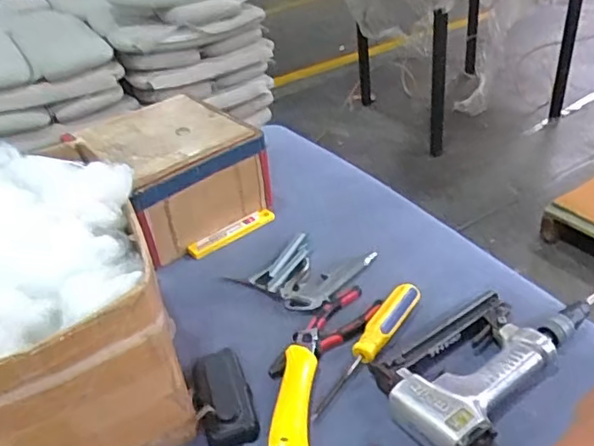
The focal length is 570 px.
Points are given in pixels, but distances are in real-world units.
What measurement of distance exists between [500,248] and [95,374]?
168.4cm

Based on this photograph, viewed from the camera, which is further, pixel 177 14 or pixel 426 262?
pixel 177 14

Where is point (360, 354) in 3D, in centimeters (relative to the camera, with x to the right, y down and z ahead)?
(6.7, 13.7, 60.3)

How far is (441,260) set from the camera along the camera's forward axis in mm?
745

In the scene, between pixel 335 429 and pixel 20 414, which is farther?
pixel 335 429

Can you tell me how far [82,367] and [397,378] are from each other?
288 mm

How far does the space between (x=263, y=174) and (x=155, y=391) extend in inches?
16.11

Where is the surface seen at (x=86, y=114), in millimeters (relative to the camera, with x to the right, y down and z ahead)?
(-581, -300, 1572)

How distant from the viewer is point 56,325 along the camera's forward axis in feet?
1.506

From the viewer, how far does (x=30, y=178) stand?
0.549 metres

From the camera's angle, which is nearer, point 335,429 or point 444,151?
point 335,429

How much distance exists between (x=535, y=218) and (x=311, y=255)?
1.500 m

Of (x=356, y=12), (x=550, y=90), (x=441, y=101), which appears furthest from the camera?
(x=550, y=90)

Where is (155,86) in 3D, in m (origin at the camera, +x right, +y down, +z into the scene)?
(-0.409, -0.396, 1.652)

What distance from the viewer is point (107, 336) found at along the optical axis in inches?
16.85

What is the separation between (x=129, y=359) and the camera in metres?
0.456

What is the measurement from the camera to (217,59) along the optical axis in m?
1.681

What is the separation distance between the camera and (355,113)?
2.915 meters

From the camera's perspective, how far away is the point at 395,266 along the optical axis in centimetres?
73.2

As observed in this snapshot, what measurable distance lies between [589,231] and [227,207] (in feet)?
4.799

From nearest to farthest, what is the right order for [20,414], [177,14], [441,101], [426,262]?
1. [20,414]
2. [426,262]
3. [177,14]
4. [441,101]

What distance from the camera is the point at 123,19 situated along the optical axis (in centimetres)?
170.3

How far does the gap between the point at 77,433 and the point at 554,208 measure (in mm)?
1691
